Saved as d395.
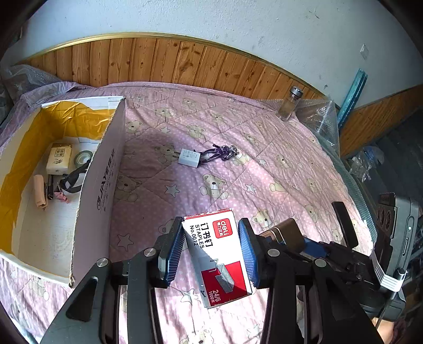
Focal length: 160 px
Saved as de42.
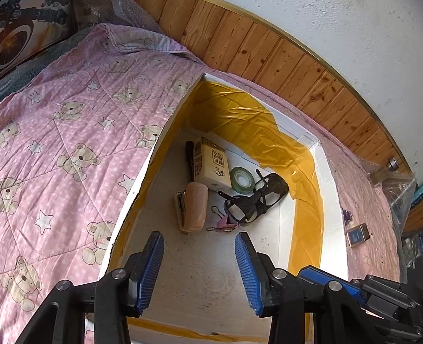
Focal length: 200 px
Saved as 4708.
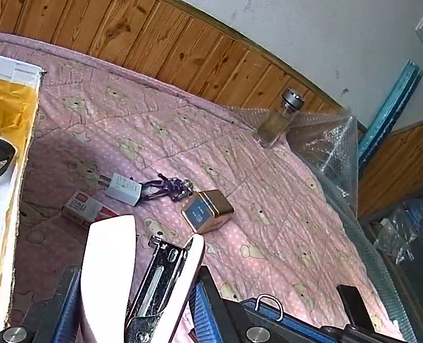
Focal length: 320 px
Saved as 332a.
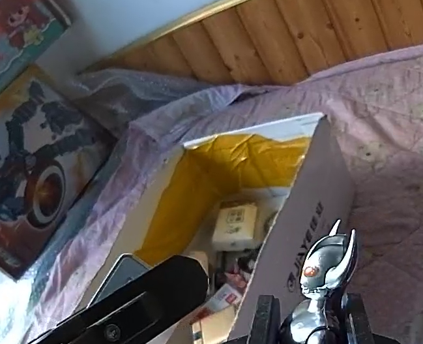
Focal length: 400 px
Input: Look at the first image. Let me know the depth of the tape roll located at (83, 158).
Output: roughly 264 mm
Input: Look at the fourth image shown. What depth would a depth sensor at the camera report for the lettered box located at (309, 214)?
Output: roughly 374 mm
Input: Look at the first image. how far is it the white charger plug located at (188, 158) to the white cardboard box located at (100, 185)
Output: roughly 195 mm
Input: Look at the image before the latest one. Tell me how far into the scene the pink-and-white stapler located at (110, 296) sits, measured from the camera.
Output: roughly 94 mm
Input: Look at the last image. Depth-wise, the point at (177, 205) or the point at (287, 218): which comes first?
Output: the point at (287, 218)
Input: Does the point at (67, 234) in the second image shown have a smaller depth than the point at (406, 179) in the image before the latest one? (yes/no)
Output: yes
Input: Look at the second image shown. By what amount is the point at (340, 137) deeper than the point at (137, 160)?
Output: roughly 403 mm
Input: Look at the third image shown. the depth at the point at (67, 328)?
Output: roughly 79 mm
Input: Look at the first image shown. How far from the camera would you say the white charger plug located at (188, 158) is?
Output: roughly 335 mm
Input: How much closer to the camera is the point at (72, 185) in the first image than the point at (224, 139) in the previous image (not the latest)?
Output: 583 mm
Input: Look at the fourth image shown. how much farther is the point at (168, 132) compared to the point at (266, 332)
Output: roughly 830 mm
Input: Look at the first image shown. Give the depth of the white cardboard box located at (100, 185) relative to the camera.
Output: roughly 173 mm
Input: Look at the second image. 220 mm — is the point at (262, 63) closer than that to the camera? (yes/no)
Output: no
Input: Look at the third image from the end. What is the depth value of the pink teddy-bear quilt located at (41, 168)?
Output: roughly 196 mm
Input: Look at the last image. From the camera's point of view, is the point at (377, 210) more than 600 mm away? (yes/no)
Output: no
